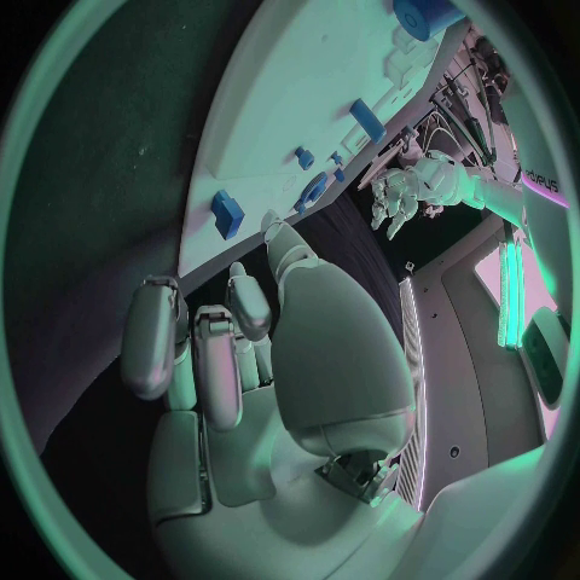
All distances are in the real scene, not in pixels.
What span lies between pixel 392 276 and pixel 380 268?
672mm

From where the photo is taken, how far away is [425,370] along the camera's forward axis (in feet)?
4.203

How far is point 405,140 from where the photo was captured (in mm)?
999

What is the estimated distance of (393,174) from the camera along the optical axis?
28.7cm

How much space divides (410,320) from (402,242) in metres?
1.138

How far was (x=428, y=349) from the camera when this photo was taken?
141.6 cm

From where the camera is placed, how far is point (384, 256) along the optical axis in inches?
96.67

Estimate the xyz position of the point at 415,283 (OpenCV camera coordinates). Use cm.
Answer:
(233.5, -9.0, 237.8)

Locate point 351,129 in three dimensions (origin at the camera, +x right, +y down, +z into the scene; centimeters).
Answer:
(9.4, -18.3, 17.9)

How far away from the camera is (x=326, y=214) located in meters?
1.416

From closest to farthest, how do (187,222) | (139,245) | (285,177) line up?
(139,245)
(187,222)
(285,177)

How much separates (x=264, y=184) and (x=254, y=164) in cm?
6.4

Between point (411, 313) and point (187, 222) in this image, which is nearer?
point (187, 222)

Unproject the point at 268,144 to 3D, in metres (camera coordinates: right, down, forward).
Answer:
(-0.010, -0.074, 0.088)

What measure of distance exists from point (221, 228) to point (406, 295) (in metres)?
3.040

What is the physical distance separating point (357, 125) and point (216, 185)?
0.212m

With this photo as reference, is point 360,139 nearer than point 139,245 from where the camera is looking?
No

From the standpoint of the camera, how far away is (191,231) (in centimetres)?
12.3

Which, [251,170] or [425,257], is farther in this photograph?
[425,257]

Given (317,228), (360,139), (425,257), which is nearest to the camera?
(360,139)

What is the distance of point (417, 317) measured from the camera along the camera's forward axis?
1881 millimetres

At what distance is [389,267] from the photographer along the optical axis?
99.59 inches

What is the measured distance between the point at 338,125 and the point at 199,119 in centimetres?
14.7
